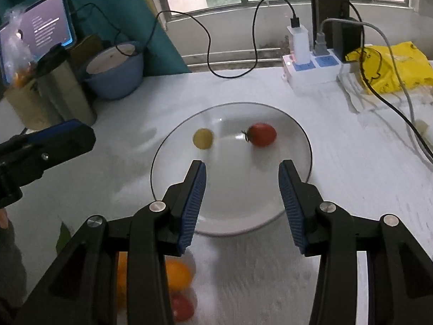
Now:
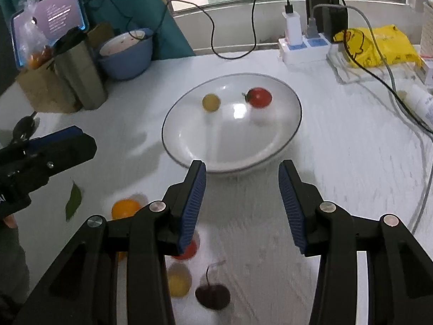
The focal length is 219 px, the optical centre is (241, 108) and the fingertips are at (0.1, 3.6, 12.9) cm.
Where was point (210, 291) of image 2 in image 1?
out of view
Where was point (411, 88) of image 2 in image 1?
out of view
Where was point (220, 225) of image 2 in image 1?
[220, 286]
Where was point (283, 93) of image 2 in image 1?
[289, 128]
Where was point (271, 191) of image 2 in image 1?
[275, 249]
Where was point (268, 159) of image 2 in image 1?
[272, 222]
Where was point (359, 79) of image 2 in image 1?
[375, 108]
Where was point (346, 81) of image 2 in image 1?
[359, 110]
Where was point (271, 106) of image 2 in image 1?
[275, 144]
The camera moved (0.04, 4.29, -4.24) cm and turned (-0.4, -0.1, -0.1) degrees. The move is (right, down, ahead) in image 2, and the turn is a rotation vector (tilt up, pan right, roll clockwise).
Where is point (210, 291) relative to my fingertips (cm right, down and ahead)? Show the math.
Same point in image 1: out of view, so can't triangulate
Depth ≈ 12.3 cm
Right of the camera ≈ -2.4 cm
Down from the camera ≈ 14.0 cm
Offset = (right, down, depth) - fingertips = (-2.4, 14.0, 12.3) - (0.1, 3.6, 12.9) = (-2.5, 10.4, -0.6) cm
Between the fingers? no
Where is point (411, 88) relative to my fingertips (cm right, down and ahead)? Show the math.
Same point in image 1: out of view, so can't triangulate
Depth ≈ 22.9 cm
Right of the camera ≈ 22.9 cm
Down from the camera ≈ -2.7 cm
Offset = (right, down, depth) - fingertips = (22.9, -2.7, 22.9) - (0.1, 3.6, 12.9) = (22.8, -6.3, 10.0) cm
Between the fingers? no
